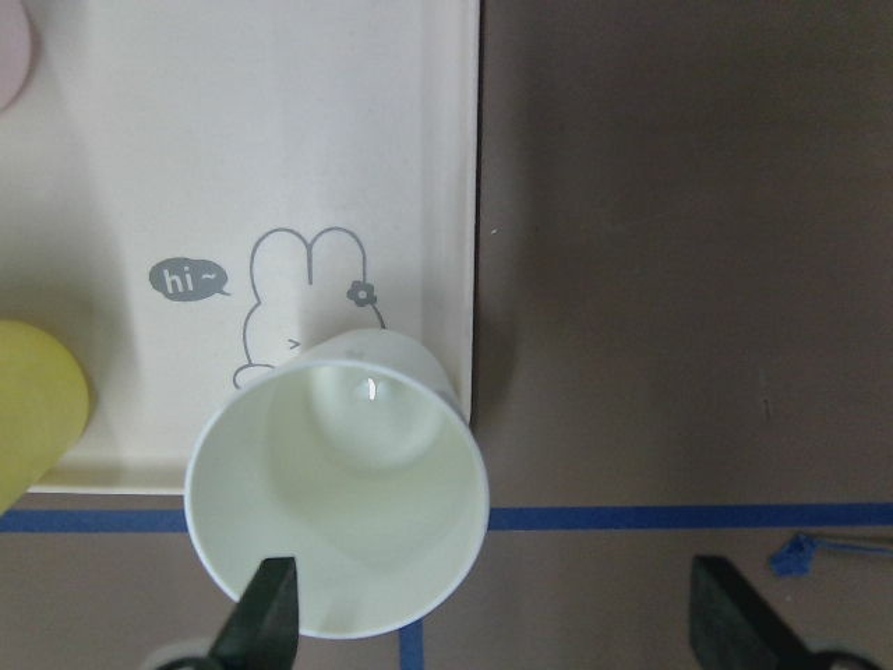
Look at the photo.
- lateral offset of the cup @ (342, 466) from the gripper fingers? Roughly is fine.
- Left 5cm.
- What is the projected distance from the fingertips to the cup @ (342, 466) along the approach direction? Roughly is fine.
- 9cm.
